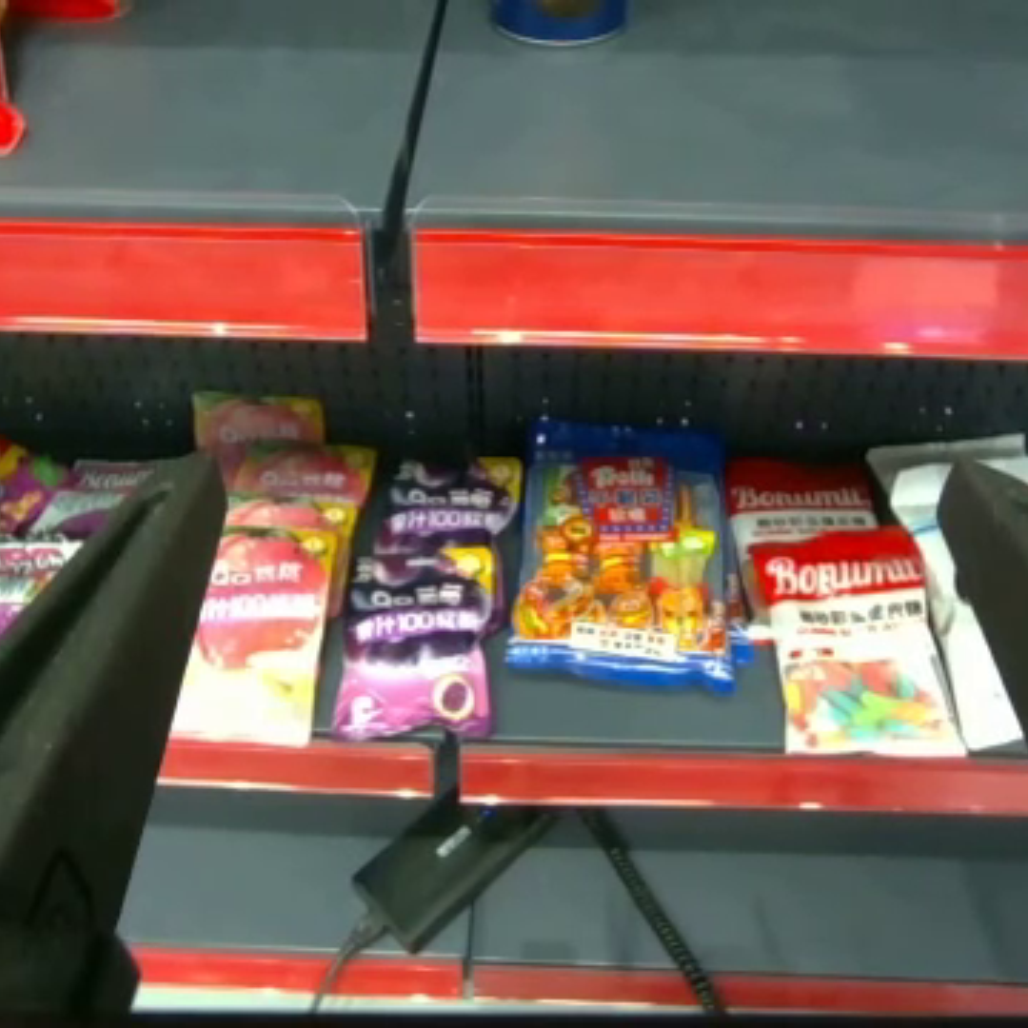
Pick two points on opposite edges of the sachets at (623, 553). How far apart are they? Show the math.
Actual span ≈ 15.6 cm
Endpoints: (528, 547), (733, 562)
Span in the image = √((733 - 528)² + (562 - 547)²) = 206 px
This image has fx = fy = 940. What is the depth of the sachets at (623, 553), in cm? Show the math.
Distance from the camera = focal length × actual span / span in the image = 940 × 15.6 / 206 = 71.2 cm
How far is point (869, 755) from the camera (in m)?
0.65
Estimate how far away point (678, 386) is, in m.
0.78
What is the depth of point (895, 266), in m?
0.34
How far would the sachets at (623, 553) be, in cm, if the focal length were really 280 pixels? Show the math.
Distance from the camera = focal length × actual span / span in the image = 280 × 15.6 / 206 = 21.2 cm
